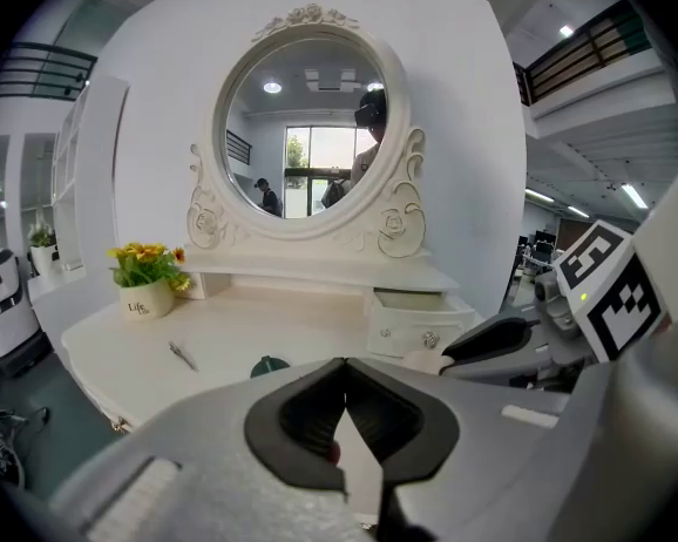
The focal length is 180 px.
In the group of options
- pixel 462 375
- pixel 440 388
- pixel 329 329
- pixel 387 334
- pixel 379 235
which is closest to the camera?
pixel 440 388

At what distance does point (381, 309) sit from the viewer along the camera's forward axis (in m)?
0.245

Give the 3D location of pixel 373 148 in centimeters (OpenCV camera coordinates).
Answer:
(7.8, -28.4, 35.8)

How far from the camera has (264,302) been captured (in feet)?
1.297

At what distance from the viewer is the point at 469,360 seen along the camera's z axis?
12.5 cm

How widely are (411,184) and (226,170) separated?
480 mm

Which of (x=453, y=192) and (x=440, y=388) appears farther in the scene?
(x=453, y=192)

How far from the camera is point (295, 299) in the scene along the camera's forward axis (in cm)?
41.8

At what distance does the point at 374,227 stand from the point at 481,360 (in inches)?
13.29

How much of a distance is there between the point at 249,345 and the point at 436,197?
519 millimetres

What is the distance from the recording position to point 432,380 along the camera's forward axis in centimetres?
6.9

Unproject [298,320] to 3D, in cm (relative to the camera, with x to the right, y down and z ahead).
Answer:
(-7.9, 9.7, 33.3)

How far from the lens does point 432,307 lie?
1.032ft

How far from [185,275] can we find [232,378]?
29.3 cm

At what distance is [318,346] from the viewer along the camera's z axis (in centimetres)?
26.6

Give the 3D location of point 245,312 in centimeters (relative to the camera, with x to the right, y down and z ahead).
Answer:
(-19.8, 8.8, 34.7)

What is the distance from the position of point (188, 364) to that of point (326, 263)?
325mm

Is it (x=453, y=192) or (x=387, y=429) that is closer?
(x=387, y=429)

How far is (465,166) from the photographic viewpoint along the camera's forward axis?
36.4cm

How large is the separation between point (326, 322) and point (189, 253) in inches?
18.92

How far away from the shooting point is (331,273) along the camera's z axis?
34.0cm

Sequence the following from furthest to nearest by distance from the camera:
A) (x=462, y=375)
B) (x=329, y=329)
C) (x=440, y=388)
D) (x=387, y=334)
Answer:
(x=329, y=329) > (x=387, y=334) > (x=462, y=375) > (x=440, y=388)

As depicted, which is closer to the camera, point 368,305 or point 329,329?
point 329,329
